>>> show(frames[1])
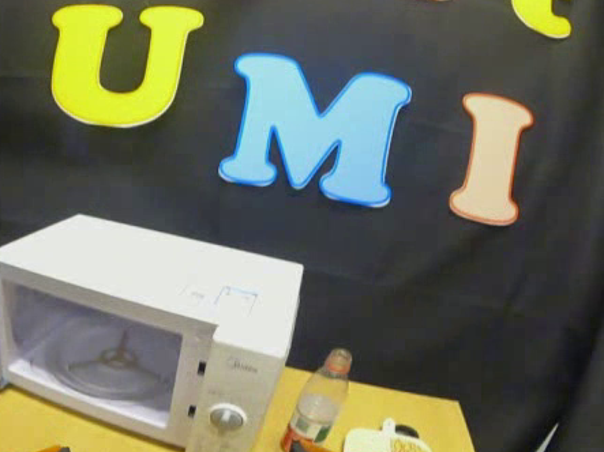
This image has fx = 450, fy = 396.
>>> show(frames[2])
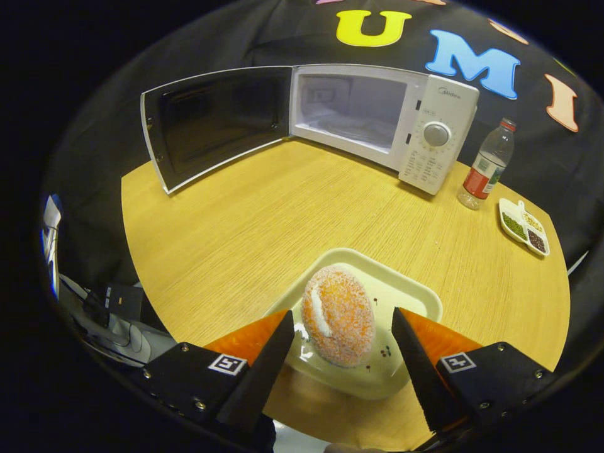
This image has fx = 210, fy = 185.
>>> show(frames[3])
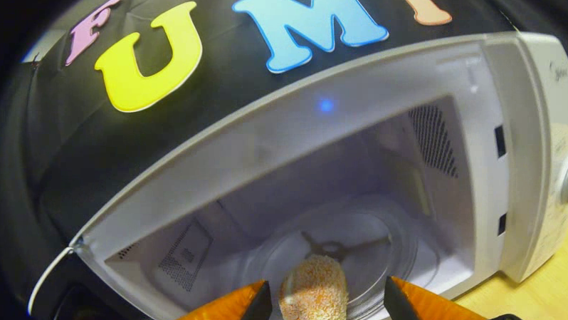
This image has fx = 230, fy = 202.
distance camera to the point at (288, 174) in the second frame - 36.8 centimetres
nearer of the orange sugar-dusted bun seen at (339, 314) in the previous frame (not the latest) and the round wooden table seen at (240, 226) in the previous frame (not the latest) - the orange sugar-dusted bun
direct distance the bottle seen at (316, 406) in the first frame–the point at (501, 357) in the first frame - 61.0 centimetres
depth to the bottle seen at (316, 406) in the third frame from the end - 52.5 centimetres
